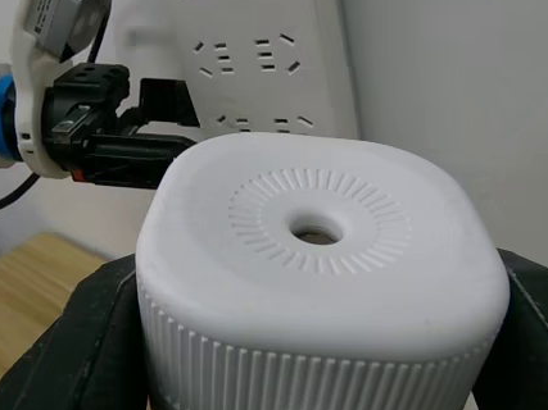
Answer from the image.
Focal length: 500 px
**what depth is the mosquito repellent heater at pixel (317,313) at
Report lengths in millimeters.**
64 mm, roughly.

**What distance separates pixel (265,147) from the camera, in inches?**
Pixel (265,147) sits about 4.0 in away.

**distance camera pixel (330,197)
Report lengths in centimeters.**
Depth: 9.2 cm.

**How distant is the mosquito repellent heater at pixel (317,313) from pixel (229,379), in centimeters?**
About 1.5 cm.

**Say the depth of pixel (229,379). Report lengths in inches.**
The depth is 2.6 in.

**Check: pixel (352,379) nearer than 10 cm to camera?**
Yes.

